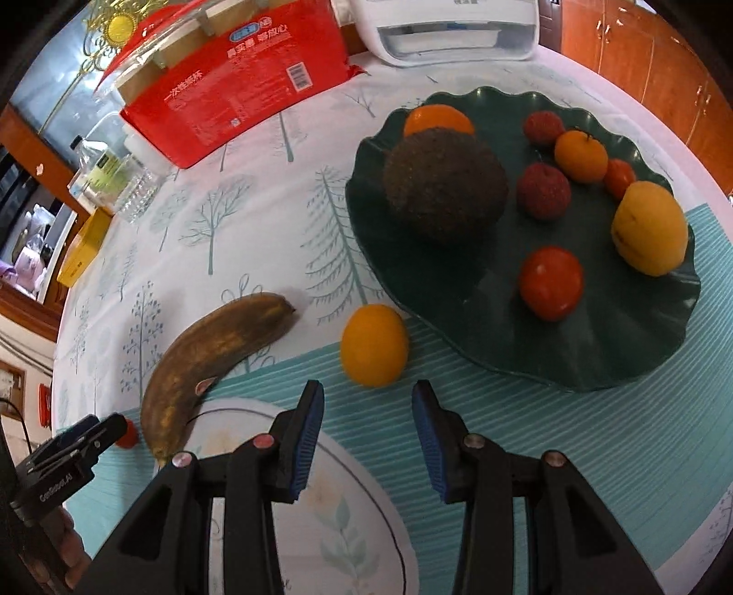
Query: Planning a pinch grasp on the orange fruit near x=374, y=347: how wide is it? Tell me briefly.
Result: 1.1 inches wide.
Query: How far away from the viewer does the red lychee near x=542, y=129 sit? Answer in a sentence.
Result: It's 5.3 inches away.
